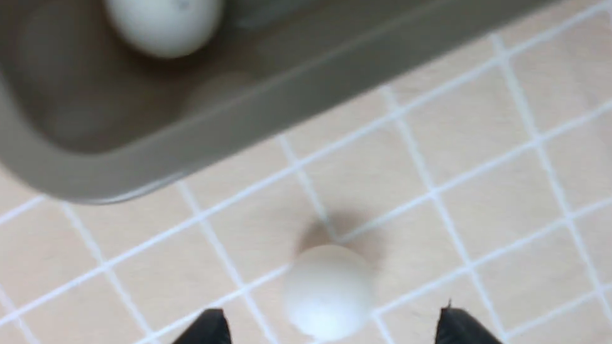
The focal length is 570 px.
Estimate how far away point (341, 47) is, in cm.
14.6
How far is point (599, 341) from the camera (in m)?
0.266
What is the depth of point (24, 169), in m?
0.152
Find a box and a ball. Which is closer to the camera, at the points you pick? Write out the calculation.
Box: pixel (105, 170), depth ~ 15.2 cm
Ball: pixel (330, 289), depth ~ 21.9 cm
Depths: 15.2 < 21.9
Answer: box
